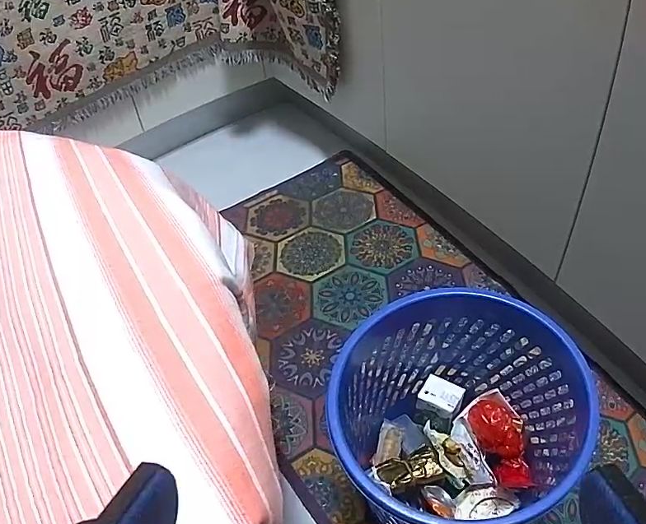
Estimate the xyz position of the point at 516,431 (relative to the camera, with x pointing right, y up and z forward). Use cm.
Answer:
(23.0, -20.2, 54.7)

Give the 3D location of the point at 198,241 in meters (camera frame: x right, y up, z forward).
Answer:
(-0.073, 0.013, 0.288)

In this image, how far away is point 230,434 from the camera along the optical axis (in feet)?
0.687

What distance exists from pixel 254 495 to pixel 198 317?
9.5 cm

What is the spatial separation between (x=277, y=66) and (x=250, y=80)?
105mm

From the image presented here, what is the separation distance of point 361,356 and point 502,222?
1.218 ft

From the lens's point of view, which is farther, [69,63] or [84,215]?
[69,63]

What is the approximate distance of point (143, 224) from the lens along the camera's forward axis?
29.8 centimetres

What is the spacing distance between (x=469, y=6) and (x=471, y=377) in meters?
0.485

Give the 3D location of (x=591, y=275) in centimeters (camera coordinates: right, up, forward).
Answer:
(36.2, -1.1, 61.6)

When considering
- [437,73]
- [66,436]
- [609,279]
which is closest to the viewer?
[66,436]

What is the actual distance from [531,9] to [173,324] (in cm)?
51.8

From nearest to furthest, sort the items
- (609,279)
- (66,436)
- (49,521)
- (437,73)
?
(49,521), (66,436), (609,279), (437,73)

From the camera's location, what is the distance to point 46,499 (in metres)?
0.184

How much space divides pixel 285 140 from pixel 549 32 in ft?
2.613

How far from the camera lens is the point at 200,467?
19.5 cm

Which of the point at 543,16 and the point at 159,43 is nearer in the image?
the point at 543,16

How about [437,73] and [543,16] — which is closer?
[543,16]

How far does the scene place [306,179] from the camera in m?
1.092

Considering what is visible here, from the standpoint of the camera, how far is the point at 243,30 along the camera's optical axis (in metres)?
1.010

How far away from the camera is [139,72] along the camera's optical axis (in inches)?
40.58

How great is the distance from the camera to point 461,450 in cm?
55.2

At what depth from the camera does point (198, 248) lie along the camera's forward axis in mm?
283
